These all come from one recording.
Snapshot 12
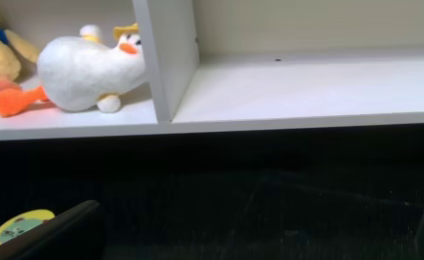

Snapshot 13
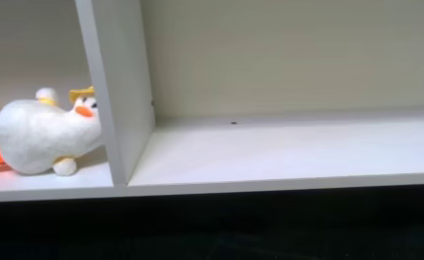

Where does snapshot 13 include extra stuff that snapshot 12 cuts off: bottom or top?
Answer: top
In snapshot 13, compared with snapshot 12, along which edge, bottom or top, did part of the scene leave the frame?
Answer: bottom
